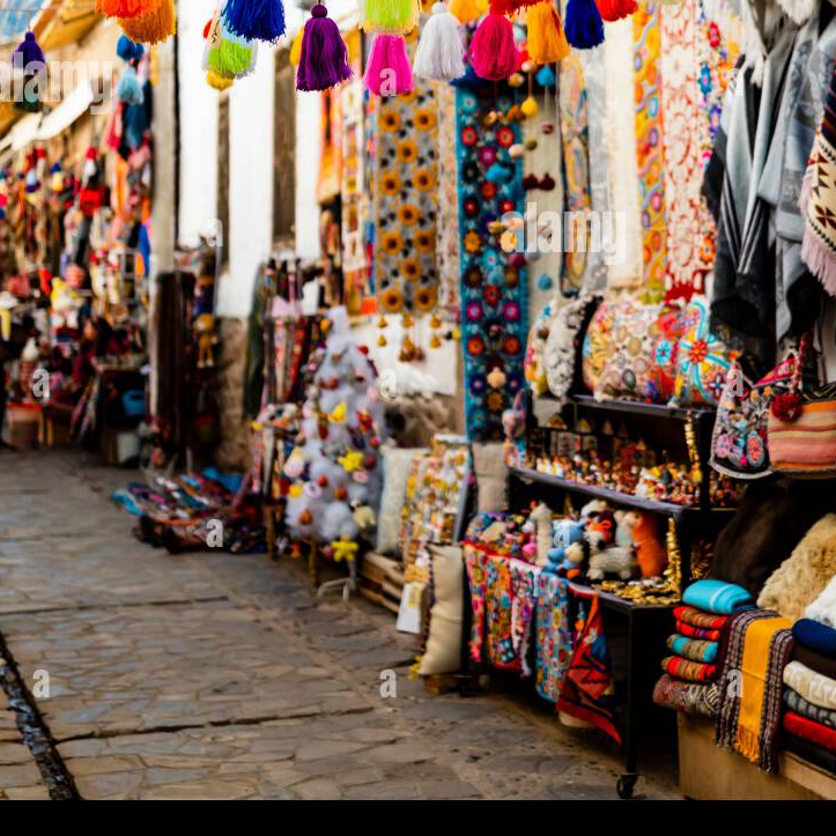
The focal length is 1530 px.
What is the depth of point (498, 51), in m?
5.31
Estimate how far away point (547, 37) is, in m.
5.55
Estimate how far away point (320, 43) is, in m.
4.74
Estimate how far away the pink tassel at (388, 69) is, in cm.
591.4
